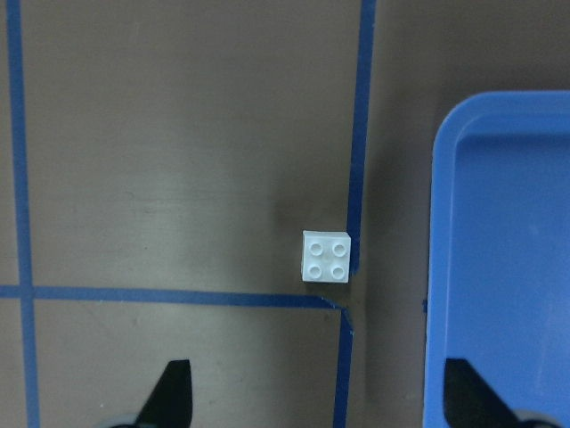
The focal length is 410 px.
[request] Robot, is the blue tray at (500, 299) under 4.1 in from your finger tips? Return JSON.
[reply] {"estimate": false}
